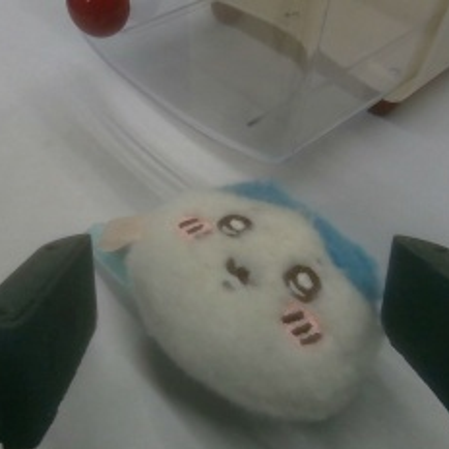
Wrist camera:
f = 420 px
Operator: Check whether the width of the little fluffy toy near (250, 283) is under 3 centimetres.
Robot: No.
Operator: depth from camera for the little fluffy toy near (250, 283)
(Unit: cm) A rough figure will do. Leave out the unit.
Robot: 9
